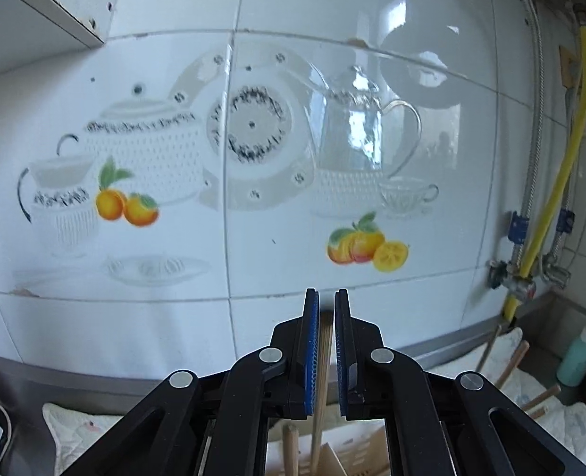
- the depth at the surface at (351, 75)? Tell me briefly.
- The camera is 0.240 metres from the surface at (351, 75).
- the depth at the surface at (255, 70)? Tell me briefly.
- The camera is 0.221 metres from the surface at (255, 70).
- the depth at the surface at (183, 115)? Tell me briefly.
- The camera is 0.220 metres from the surface at (183, 115).
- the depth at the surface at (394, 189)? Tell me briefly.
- The camera is 0.286 metres from the surface at (394, 189).
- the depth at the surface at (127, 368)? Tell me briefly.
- The camera is 0.279 metres from the surface at (127, 368).
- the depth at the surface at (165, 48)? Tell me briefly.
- The camera is 0.196 metres from the surface at (165, 48).
